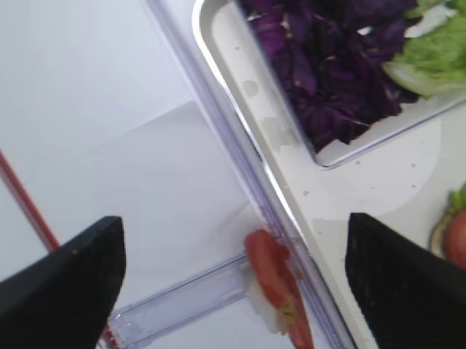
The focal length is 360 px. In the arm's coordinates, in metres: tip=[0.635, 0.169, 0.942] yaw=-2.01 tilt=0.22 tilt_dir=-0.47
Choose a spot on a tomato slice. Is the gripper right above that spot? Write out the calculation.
Tomato slice: pixel (267, 254)
Spot straight below the gripper: (232, 162)
Offset right in the picture ≈ 0.023 m
Offset up in the picture ≈ -0.056 m
Picture right, in the arm's axes = (cos(yaw), sin(yaw)) = (cos(-2.01), sin(-2.01)) = (-0.425, -0.905)
Picture up, in the arm's axes = (-sin(yaw), cos(yaw)) = (0.905, -0.425)
Move = offset right * picture right + offset up * picture up = 0.023 * (-0.425, -0.905) + (-0.056) * (0.905, -0.425) = (-0.060, 0.003) m
Goal = tip + move = (0.635, 0.169) + (-0.060, 0.003) = (0.575, 0.172) m
Distance to move = sqrt((-0.060)^2 + 0.003^2) = 0.060 m
Lined up (within 0.02 m)? 0.060 >= 0.02, so no
